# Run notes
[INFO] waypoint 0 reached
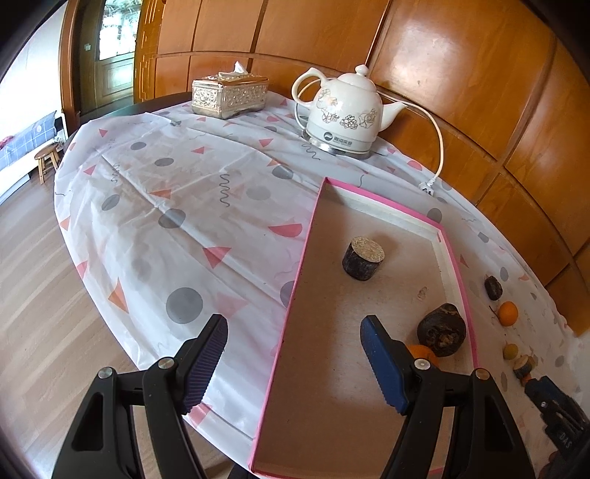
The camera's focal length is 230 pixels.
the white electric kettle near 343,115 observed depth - 342 millimetres.
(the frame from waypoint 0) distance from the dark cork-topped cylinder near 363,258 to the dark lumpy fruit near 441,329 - 94 millimetres.
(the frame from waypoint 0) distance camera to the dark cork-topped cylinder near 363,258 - 190 millimetres.
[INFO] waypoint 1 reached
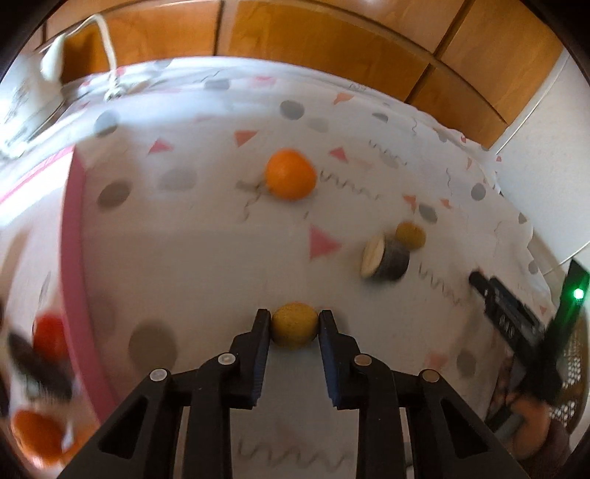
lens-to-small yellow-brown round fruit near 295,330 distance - 102 millimetres.
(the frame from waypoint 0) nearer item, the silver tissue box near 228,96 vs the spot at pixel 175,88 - The silver tissue box near 228,96.
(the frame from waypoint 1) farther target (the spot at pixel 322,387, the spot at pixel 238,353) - The spot at pixel 322,387.
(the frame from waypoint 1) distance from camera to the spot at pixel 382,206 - 201 millimetres.
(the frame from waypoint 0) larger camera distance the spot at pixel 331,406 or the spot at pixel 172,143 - The spot at pixel 172,143.
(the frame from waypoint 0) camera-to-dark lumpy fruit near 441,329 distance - 154 millimetres.
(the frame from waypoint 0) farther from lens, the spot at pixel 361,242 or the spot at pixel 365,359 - The spot at pixel 361,242.
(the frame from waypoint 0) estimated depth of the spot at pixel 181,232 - 199 millimetres.
